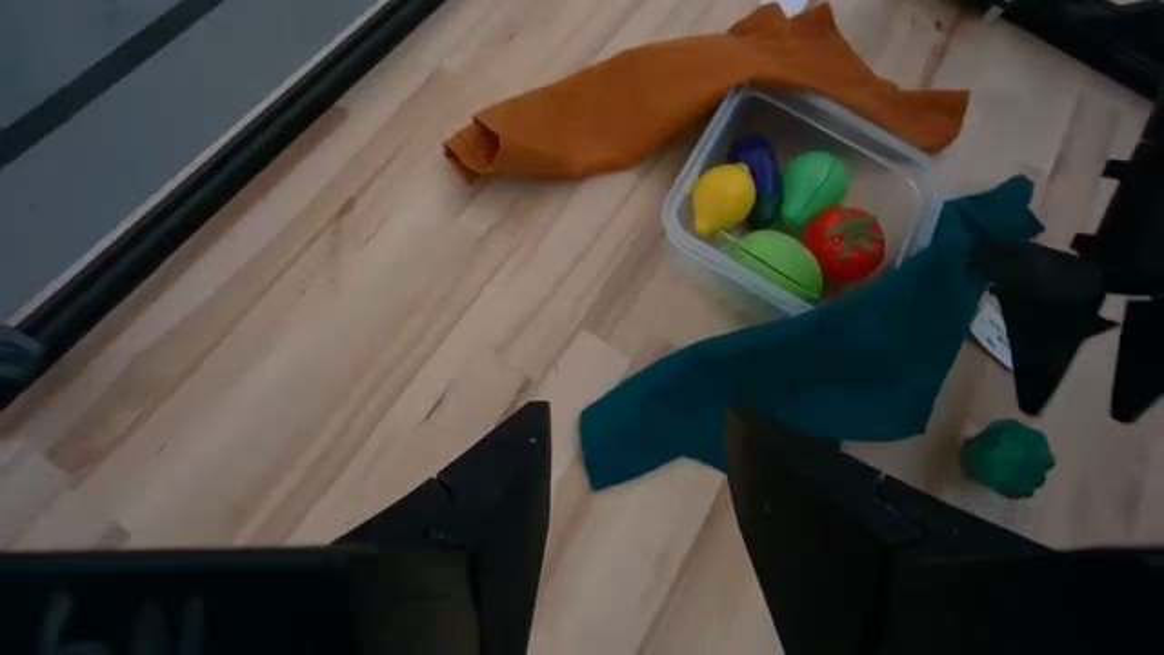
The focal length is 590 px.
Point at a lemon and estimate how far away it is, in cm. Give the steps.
Location: (724, 188)
Opposite edges: (724, 166), (724, 228)
Span in pixels = 228 - 166 = 62 px
Physical span ~ 4.4 cm
Distance = focal length * physical span / span in pixels = 590 * 4.4 / 62 = 41.9 cm
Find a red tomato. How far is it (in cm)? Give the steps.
Location: (842, 239)
Opposite edges: (818, 259), (877, 224)
Span in pixels = sqrt((877 - 818)**2 + (259 - 224)**2) = 69 px
Physical span ~ 5.0 cm
Distance = focal length * physical span / span in pixels = 590 * 5.0 / 69 = 42.8 cm
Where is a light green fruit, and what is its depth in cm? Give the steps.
Location: (813, 173)
Opposite edges: (782, 204), (843, 163)
Span in pixels = sqrt((843 - 782)**2 + (204 - 163)**2) = 73 px
Physical span ~ 5.2 cm
Distance = focal length * physical span / span in pixels = 590 * 5.2 / 73 = 42.0 cm
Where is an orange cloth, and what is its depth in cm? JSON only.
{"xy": [579, 128], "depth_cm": 45.9}
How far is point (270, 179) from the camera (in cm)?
41.7
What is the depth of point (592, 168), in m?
0.45
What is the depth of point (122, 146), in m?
1.36
